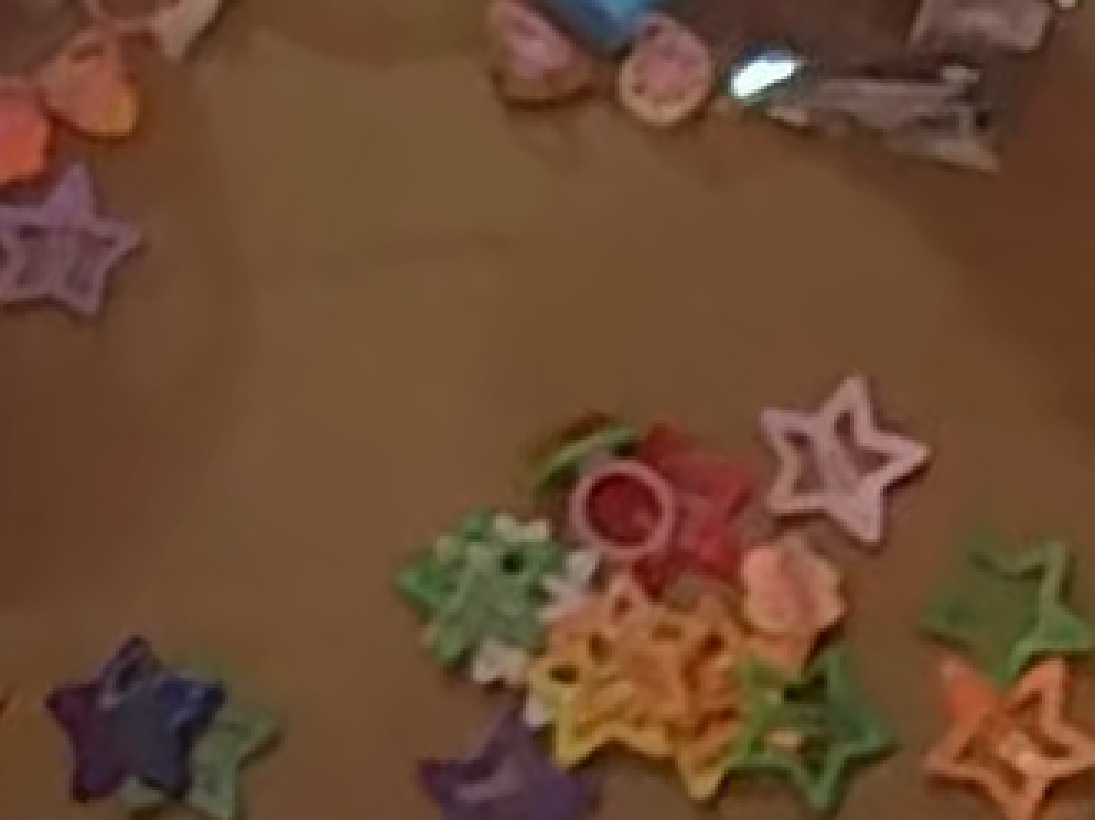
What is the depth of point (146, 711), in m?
0.453
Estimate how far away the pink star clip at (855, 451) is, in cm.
47.4
